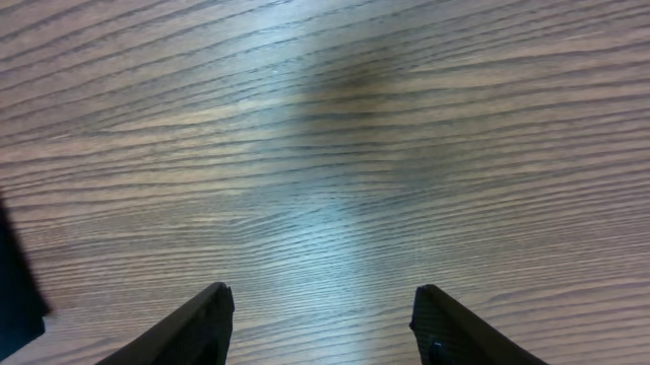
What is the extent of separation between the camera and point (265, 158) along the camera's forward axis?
0.643 ft

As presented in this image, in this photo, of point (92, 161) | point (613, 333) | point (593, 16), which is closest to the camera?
point (593, 16)

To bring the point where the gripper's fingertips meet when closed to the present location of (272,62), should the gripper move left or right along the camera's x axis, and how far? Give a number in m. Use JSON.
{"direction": "left", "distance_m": 0.026}

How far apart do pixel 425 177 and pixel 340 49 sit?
0.292 ft

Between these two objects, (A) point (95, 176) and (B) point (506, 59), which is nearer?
(B) point (506, 59)

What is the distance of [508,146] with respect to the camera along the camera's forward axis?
0.617ft

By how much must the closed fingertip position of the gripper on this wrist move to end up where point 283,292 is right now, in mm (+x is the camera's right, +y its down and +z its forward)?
(-28, 46, 144)

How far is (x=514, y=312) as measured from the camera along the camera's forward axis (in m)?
0.240

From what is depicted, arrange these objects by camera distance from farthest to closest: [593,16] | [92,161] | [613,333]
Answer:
[613,333] → [92,161] → [593,16]

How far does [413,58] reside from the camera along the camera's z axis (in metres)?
0.170

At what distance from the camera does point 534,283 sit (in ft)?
0.749

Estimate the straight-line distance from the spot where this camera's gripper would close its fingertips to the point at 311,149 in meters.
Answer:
0.112

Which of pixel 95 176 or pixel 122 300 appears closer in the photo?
pixel 95 176

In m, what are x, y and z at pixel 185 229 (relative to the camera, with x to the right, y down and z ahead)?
(-0.091, 0.032, 0.219)

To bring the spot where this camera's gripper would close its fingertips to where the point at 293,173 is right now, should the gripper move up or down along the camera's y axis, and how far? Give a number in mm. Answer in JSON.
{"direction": "up", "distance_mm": 39}

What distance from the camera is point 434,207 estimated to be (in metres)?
0.206

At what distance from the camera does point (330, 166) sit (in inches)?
7.75

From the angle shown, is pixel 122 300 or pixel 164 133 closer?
pixel 164 133

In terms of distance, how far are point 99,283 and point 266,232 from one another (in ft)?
0.450

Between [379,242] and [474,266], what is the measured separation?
0.226 ft

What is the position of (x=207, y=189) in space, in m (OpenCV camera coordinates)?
(-0.071, 0.005, 0.206)

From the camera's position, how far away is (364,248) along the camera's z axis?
0.221 metres

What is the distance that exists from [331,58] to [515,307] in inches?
8.58

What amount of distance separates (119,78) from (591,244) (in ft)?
1.005

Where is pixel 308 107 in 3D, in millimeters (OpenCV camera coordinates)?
(-8, -41, 183)

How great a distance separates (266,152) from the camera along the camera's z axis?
0.194m

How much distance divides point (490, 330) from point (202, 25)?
0.177m
